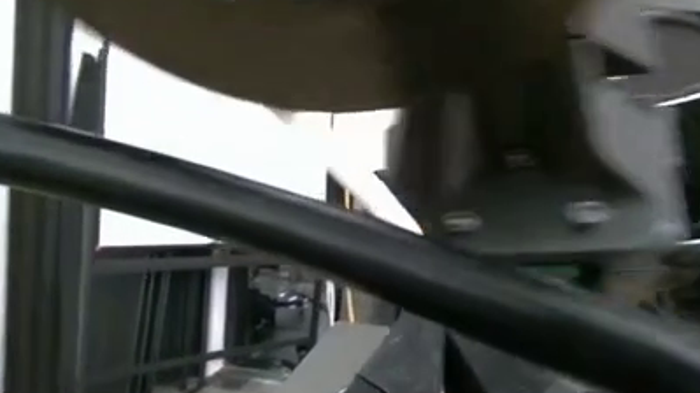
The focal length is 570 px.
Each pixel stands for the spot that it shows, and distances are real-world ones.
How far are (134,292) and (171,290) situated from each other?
21.3 cm

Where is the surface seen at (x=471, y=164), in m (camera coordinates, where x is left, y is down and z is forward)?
(-0.026, -0.007, 0.120)

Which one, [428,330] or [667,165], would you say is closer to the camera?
[428,330]

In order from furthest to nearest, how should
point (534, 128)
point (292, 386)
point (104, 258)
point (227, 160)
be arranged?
point (227, 160) → point (104, 258) → point (292, 386) → point (534, 128)

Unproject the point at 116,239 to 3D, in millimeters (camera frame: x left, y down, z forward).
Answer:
(992, 187, 2478)

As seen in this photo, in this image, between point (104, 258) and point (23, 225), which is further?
point (104, 258)

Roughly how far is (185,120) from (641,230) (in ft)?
8.700

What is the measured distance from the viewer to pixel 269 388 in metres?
3.249

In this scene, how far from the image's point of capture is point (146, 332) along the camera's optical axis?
8.790ft

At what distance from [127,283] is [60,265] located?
2.234 m

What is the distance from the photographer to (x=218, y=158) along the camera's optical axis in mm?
2729

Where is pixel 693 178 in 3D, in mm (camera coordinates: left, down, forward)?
(-89, -5, 142)

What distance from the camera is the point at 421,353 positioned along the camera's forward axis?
80mm

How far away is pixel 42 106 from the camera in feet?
1.590

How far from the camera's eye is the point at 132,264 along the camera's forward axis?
2.531 metres

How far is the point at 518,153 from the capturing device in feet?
0.387

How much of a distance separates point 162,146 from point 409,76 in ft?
8.497

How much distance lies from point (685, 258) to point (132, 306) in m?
2.751

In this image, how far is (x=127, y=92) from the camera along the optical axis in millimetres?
2437

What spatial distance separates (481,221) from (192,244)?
9.102ft

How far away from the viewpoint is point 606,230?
0.358 feet

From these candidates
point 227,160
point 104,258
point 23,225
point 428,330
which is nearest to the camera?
point 428,330

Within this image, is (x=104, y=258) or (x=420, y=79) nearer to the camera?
(x=420, y=79)
